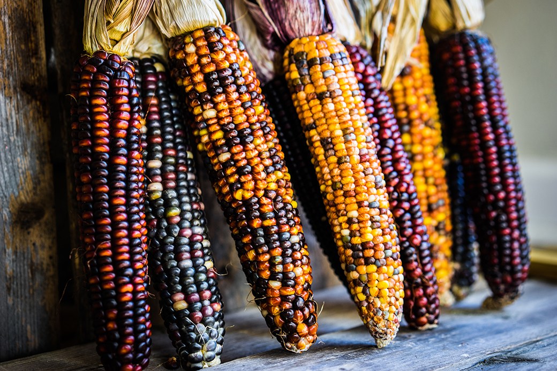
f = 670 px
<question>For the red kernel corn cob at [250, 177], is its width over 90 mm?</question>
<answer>No.</answer>
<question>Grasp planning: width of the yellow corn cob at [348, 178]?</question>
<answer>About 33 mm.</answer>
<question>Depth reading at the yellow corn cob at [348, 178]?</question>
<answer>About 364 mm.</answer>
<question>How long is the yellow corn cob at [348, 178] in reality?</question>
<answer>About 172 mm.</answer>
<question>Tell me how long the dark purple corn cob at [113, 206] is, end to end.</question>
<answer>About 160 mm.</answer>
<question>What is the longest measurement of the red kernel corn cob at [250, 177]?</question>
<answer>About 179 mm.</answer>
